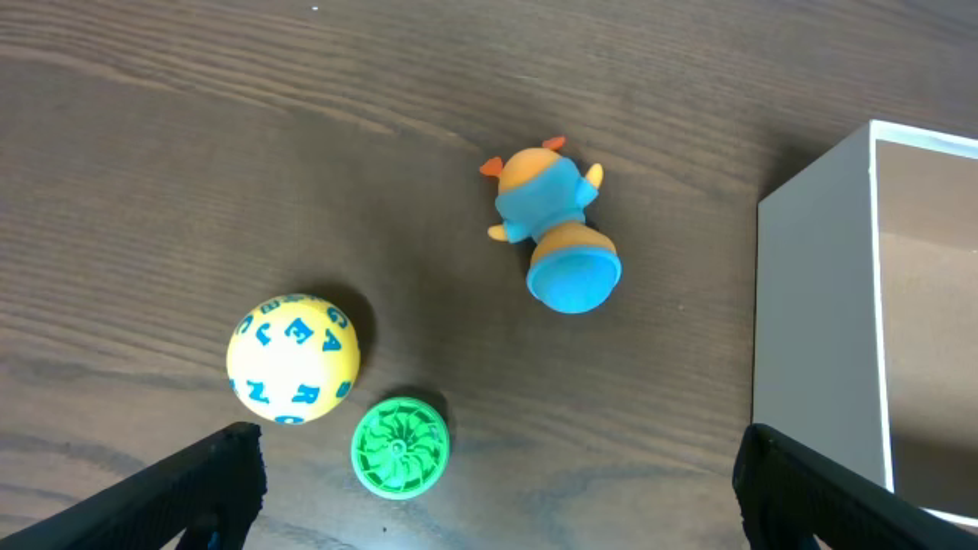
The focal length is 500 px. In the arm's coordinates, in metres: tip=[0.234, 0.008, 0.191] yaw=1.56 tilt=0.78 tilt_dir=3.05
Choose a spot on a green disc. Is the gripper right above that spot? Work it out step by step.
Green disc: pixel (399, 449)
Going straight down, the gripper lands at: (461, 443)
Error right in the picture ≈ -0.033 m
Error up in the picture ≈ -0.003 m
Picture right, in the arm's axes = (cos(yaw), sin(yaw)) = (cos(1.56), sin(1.56)) = (0.011, 1.000)
Picture up, in the arm's axes = (-sin(yaw), cos(yaw)) = (-1.000, 0.011)
Move = error right · picture right + error up · picture up = -0.033 · (0.011, 1.000) + (-0.003) · (-1.000, 0.011) = (0.003, -0.033) m
Target = tip + move = (0.234, 0.008) + (0.003, -0.033) = (0.237, -0.025) m
Length of the move = √(0.003² + (-0.033)²) = 0.033 m
Lined up (within 0.02 m)? 0.033 ≥ 0.02, so no
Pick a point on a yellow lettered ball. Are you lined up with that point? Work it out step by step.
Yellow lettered ball: pixel (294, 350)
Going straight down, the gripper lands at: (461, 443)
Error right in the picture ≈ -0.082 m
Error up in the picture ≈ 0.041 m
Picture right, in the arm's axes = (cos(yaw), sin(yaw)) = (cos(1.56), sin(1.56)) = (0.011, 1.000)
Picture up, in the arm's axes = (-sin(yaw), cos(yaw)) = (-1.000, 0.011)
Move = error right · picture right + error up · picture up = -0.082 · (0.011, 1.000) + 0.041 · (-1.000, 0.011) = (-0.042, -0.082) m
Target = tip + move = (0.234, 0.008) + (-0.042, -0.082) = (0.192, -0.074) m
Length of the move = √((-0.042)² + (-0.082)²) = 0.092 m
Lined up (within 0.02 m)? 0.092 ≥ 0.02, so no
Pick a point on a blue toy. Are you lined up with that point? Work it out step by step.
Blue toy: pixel (544, 197)
Going straight down, the gripper lands at: (461, 443)
Error right in the picture ≈ 0.043 m
Error up in the picture ≈ 0.136 m
Picture right, in the arm's axes = (cos(yaw), sin(yaw)) = (cos(1.56), sin(1.56)) = (0.011, 1.000)
Picture up, in the arm's axes = (-sin(yaw), cos(yaw)) = (-1.000, 0.011)
Move = error right · picture right + error up · picture up = 0.043 · (0.011, 1.000) + 0.136 · (-1.000, 0.011) = (-0.136, 0.044) m
Target = tip + move = (0.234, 0.008) + (-0.136, 0.044) = (0.098, 0.052) m
Length of the move = √((-0.136)² + 0.044²) = 0.143 m
Lined up (within 0.02 m)? 0.143 ≥ 0.02, so no
